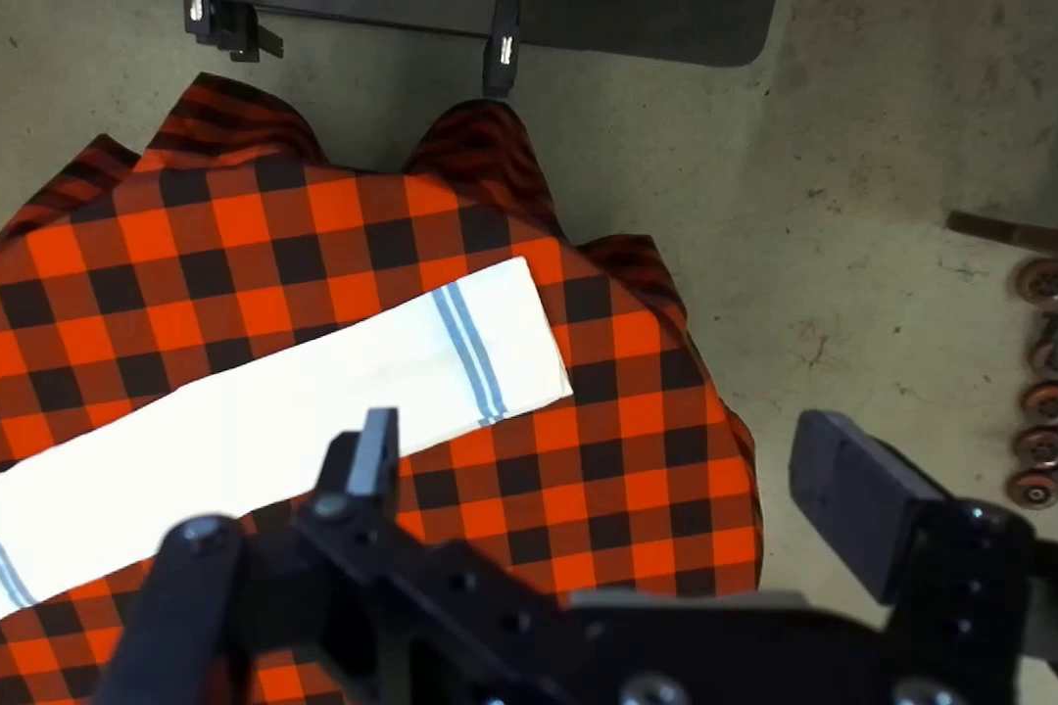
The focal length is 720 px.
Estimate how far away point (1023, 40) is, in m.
1.201
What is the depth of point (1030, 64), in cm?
121.3
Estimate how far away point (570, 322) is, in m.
0.649
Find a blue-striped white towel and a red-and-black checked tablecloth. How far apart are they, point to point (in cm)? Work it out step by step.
Blue-striped white towel: pixel (220, 435), depth ≈ 67.3 cm
Red-and-black checked tablecloth: pixel (639, 409), depth ≈ 67.7 cm
Offset in the image plane ≈ 39.3 cm
Depth offset = 67.7 - 67.3 = 0.4 cm
Straight-line distance = sqrt(offset in the image plane^2 + depth offset^2) = sqrt(39.3^2 + 0.4^2) = 39.3 cm
